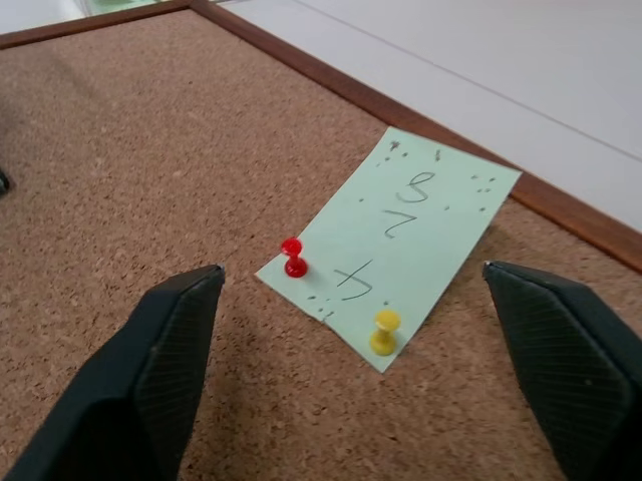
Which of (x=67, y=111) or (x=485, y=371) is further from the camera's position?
(x=67, y=111)

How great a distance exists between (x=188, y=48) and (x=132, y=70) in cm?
4.0

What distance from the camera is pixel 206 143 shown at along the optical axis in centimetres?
17.8

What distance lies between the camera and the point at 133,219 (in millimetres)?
144

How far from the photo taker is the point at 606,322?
0.222 ft

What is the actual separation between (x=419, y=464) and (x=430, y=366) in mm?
26

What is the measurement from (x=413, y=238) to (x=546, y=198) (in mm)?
64

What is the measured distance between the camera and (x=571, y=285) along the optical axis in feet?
0.256

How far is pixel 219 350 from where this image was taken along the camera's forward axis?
11.1 cm

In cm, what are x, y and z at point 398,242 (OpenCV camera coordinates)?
(2.8, 0.1, 13.3)

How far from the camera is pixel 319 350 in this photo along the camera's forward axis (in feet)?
0.366

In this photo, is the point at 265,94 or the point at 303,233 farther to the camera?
the point at 265,94

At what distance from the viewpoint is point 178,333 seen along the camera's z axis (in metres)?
0.073

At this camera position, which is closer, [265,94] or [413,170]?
[413,170]

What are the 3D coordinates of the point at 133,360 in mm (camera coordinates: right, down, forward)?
(-29, 19, 62)

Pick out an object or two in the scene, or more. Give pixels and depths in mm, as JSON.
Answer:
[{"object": "green note", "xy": [400, 235], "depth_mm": 134}]

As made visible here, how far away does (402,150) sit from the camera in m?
0.144

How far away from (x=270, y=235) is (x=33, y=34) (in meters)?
0.242
